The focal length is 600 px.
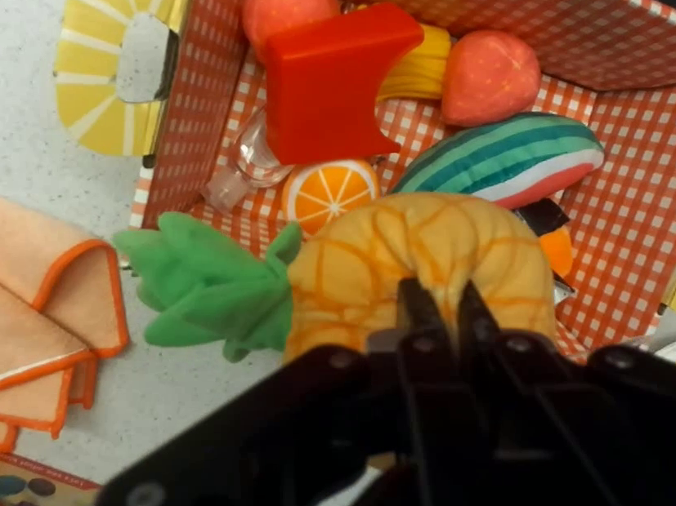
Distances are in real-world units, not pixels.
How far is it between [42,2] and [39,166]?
0.09 metres

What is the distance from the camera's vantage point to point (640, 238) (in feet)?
1.06

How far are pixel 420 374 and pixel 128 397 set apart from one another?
0.987 feet

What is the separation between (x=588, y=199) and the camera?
0.36 m

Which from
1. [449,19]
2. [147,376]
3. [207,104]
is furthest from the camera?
[147,376]

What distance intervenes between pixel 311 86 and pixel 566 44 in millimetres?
140

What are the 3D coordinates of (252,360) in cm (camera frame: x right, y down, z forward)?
(-5.4, 6.8, 38.0)

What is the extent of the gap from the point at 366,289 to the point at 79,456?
0.960ft

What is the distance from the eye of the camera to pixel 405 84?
32.4 centimetres

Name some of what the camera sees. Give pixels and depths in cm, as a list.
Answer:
- basket (661, 153): 32.1 cm

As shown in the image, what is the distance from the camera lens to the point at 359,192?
1.040 feet

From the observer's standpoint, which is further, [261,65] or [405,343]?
[261,65]

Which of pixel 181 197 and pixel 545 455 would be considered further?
pixel 181 197

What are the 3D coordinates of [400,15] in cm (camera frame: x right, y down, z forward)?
(2.9, -11.1, 27.9)

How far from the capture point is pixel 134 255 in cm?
20.3

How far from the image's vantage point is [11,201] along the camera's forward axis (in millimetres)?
327

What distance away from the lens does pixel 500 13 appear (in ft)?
0.98

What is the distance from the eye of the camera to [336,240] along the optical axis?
178 millimetres
